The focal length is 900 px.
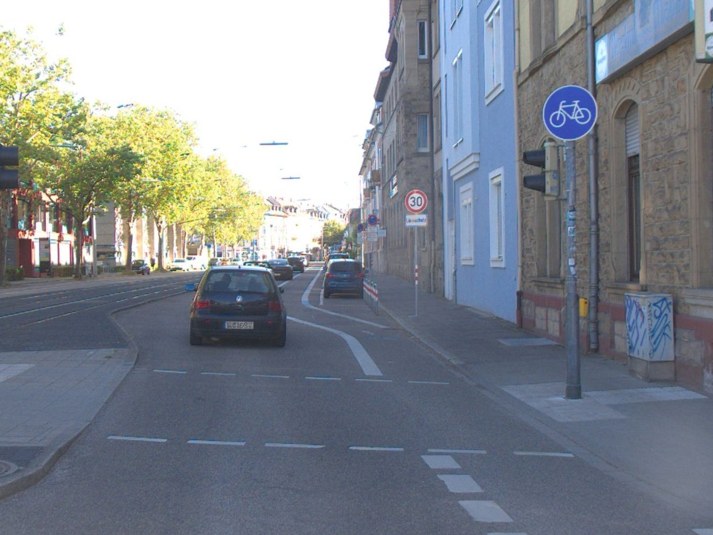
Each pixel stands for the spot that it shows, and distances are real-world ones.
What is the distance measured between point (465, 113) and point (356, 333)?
338 inches

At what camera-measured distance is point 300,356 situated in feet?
48.1

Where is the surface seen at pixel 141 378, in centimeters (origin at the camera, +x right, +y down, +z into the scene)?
(-278, 137, 1155)

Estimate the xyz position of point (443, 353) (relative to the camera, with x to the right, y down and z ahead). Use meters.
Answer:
(1.46, 1.38, 15.44)

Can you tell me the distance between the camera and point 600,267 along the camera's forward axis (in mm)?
14635

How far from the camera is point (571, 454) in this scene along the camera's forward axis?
7543 millimetres

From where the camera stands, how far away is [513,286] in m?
20.8

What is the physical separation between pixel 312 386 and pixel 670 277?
475 cm

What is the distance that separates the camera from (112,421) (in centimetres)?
864

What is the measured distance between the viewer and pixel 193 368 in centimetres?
1275

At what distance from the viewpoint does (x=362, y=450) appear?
757 cm

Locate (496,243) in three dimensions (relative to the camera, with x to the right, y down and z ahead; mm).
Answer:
(3511, -589, 22962)

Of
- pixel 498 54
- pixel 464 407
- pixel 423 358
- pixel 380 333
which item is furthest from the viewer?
pixel 498 54

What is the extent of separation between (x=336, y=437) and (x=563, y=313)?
8.74 m

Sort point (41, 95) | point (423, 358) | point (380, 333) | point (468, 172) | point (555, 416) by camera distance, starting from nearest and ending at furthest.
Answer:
point (555, 416), point (423, 358), point (380, 333), point (468, 172), point (41, 95)

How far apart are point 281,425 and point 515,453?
2289 millimetres

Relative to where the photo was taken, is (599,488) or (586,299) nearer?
(599,488)

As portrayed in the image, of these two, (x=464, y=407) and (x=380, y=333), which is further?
(x=380, y=333)

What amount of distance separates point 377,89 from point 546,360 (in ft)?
172

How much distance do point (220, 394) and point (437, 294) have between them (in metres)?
24.7

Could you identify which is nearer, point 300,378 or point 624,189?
point 300,378

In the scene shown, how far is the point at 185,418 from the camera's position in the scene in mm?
8887

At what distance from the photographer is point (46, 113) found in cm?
5043
